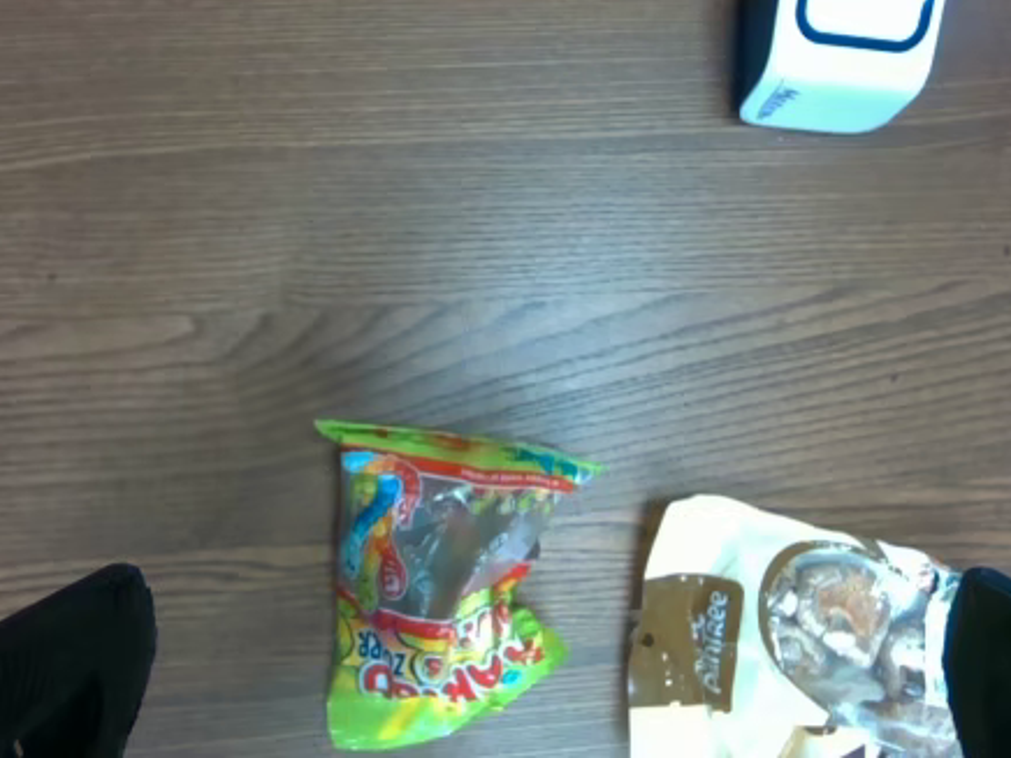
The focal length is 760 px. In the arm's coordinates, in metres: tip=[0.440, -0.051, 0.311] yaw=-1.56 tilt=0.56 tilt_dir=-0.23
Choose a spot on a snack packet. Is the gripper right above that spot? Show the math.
Snack packet: at (451, 499)
Spot straight below the gripper: (452, 455)
Error right in the image ≈ 0.000 m
Error up in the image ≈ -0.020 m
Image right, in the arm's axes = (cos(yaw), sin(yaw)) = (cos(-1.56), sin(-1.56)) = (0.011, -1.000)
Image up, in the arm's axes = (-sin(yaw), cos(yaw)) = (1.000, 0.011)
Move = error right × image right + error up × image up = 0.000 × (0.011, -1.000) + (-0.020) × (1.000, 0.011) = (-0.020, 0.000) m
Goal = tip + move = (0.440, -0.051) + (-0.020, 0.000) = (0.420, -0.051) m
Length of the move = √((-0.020)² + 0.000²) = 0.02000 m
Lined up (within 0.02 m)? 0.02000 ≥ 0.02, so no
